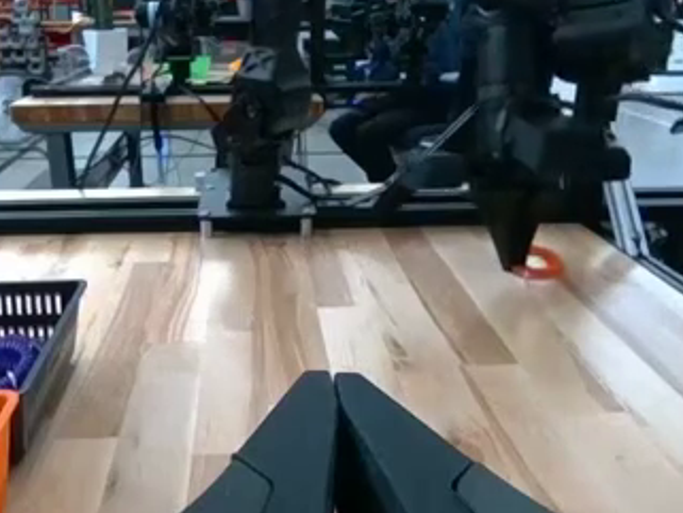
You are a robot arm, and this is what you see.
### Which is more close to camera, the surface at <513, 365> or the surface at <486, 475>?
The surface at <486, 475>.

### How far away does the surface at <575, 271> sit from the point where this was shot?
66.1 cm.

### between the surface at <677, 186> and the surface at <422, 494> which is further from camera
The surface at <677, 186>.

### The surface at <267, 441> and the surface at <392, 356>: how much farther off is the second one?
41.9 cm.

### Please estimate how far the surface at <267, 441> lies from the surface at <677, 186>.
89.9 cm.

